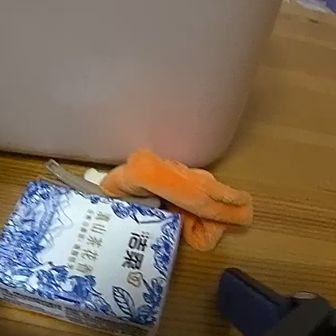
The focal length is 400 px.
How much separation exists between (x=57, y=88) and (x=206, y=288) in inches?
3.92

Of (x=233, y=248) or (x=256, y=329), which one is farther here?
(x=233, y=248)

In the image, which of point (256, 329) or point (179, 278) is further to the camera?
point (179, 278)

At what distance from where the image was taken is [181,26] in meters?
0.131

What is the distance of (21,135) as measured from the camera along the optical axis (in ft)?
0.571

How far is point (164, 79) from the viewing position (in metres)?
0.148

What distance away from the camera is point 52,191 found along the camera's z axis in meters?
0.154

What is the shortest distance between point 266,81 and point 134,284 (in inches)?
7.70

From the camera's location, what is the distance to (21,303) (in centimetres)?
13.5

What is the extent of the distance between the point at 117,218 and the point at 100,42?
6.4 cm

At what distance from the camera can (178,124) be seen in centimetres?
16.5

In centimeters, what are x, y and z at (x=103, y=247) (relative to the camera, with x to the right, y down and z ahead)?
(-2.2, 2.8, 14.0)

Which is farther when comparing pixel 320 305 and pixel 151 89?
pixel 151 89

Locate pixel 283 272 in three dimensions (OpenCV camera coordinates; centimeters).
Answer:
(5.2, 4.5, 17.1)

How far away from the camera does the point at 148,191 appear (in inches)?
6.23

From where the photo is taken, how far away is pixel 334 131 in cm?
25.1

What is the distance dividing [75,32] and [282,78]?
0.638 ft
